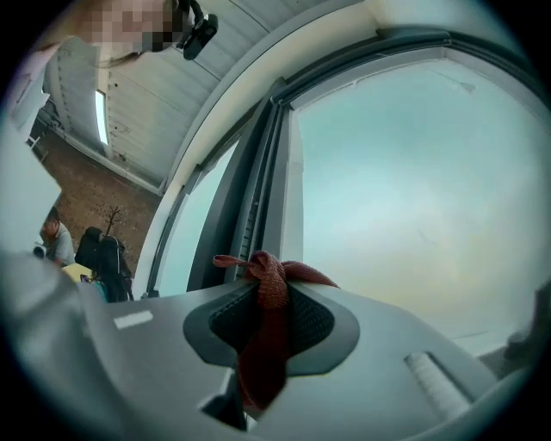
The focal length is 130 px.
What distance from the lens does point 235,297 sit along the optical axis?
66mm

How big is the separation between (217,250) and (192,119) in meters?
2.094

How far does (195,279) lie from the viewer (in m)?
0.186

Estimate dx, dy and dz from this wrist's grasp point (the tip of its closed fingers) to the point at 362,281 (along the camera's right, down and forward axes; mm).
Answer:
(119, 30, 31)

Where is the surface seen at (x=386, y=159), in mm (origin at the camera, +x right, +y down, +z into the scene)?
(190, -96, 172)

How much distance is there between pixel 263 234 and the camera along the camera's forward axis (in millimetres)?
217

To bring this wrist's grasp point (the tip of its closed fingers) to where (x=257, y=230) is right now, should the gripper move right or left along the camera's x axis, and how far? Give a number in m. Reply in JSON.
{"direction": "left", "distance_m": 0.022}

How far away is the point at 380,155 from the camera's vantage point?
0.597 ft

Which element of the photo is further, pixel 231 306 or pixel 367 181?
pixel 367 181

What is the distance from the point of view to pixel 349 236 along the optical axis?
0.174 metres

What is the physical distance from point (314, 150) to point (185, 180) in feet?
8.860

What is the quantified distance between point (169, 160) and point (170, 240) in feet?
5.711

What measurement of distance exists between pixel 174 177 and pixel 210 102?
1.800 m

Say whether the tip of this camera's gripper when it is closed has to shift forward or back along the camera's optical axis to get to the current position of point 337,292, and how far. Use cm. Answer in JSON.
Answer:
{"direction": "back", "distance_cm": 3.5}

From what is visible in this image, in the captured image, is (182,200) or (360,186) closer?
(360,186)

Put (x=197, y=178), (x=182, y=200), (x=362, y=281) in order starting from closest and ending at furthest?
(x=362, y=281)
(x=182, y=200)
(x=197, y=178)

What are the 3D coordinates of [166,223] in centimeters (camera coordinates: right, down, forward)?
(-210.2, 14.6, 209.7)

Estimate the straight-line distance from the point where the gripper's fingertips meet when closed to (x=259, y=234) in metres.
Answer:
0.116

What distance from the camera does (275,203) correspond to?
0.260 meters

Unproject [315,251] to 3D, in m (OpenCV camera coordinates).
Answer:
(0.065, 0.056, 0.200)

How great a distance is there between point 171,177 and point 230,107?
2.202 metres

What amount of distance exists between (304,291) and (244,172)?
0.258 meters

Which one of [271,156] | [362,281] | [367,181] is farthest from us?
[271,156]

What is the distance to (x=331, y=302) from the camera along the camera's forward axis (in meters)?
0.059

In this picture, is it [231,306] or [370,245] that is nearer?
[231,306]

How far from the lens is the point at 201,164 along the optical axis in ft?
6.044

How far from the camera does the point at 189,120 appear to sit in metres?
1.374
